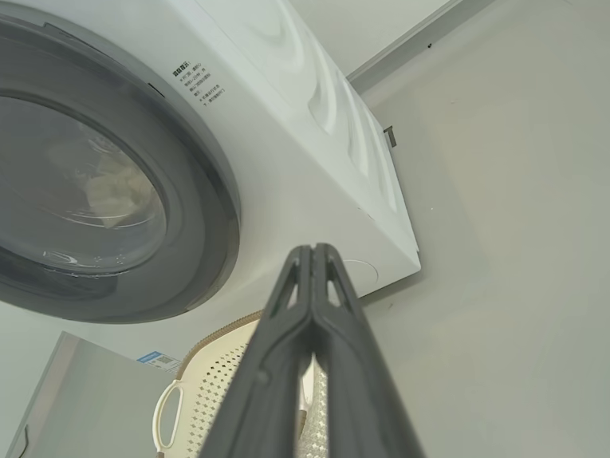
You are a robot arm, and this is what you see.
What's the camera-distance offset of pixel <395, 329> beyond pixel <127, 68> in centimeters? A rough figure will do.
25 cm
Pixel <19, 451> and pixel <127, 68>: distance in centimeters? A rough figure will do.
136 cm
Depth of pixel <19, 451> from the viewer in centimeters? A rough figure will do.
121 cm
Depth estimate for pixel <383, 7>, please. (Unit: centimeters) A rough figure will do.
93 cm
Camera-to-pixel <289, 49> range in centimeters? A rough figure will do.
57 cm
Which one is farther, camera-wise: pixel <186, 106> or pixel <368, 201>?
pixel <368, 201>
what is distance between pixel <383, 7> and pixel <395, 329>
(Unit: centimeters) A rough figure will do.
76 cm
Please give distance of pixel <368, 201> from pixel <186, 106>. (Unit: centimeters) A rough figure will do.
27 cm
